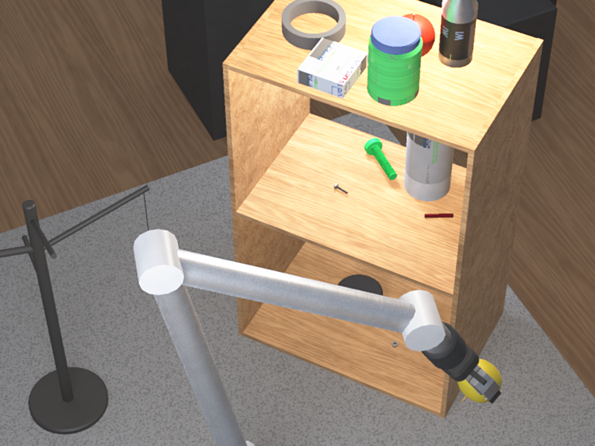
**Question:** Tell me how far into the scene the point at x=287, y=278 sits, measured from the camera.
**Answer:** 1.99 m

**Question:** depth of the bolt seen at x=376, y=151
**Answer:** 2.50 m

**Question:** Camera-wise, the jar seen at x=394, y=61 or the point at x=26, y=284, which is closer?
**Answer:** the jar seen at x=394, y=61

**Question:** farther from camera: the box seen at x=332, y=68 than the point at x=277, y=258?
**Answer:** no

